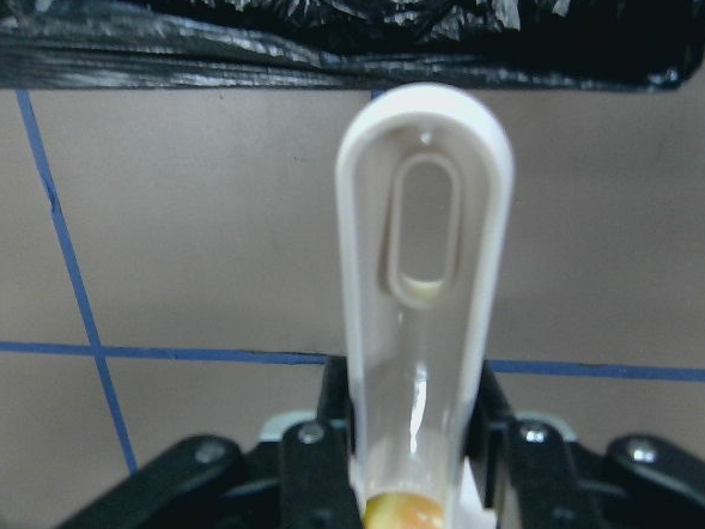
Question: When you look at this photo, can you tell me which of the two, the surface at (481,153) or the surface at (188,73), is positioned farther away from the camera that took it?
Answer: the surface at (188,73)

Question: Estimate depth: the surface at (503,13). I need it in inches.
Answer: 11.5 inches

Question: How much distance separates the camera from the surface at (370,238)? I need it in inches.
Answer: 4.9 inches

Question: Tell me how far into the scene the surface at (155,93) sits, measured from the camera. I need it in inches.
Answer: 13.9 inches

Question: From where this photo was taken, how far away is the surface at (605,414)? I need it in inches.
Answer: 14.4 inches

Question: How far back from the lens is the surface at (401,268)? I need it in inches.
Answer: 14.4 inches

